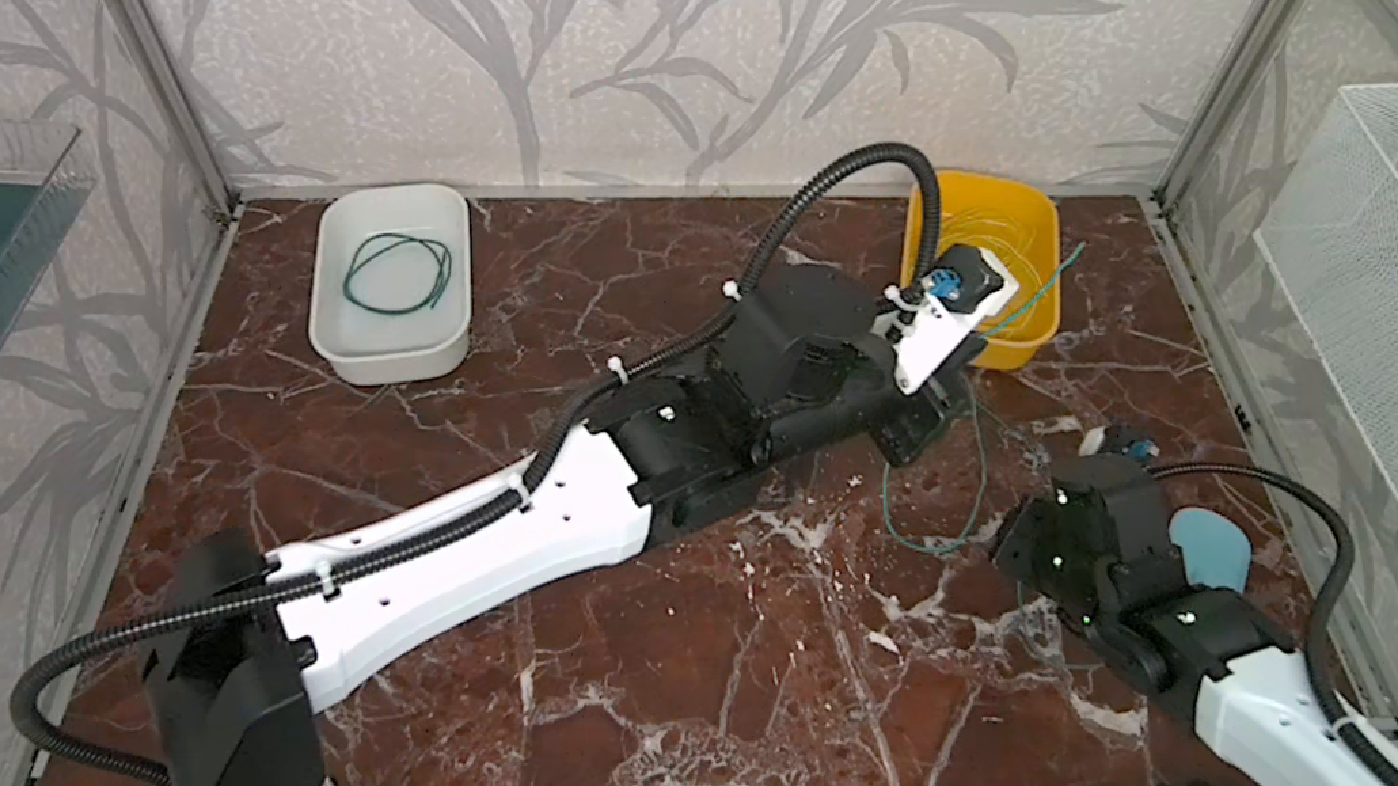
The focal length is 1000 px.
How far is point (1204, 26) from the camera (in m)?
1.103
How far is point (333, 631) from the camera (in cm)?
43.3
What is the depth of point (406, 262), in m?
1.173
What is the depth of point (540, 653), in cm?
88.0
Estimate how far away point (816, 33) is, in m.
1.115
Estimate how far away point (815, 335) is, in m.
0.510
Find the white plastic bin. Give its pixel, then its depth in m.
(391, 274), 1.151 m
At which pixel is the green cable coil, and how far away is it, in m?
(375, 245), 1.174 m
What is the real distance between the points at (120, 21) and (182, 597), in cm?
79.3
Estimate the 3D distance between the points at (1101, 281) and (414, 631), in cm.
94.8
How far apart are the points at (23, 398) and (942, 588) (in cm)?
85.4
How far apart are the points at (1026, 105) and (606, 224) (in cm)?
52.5
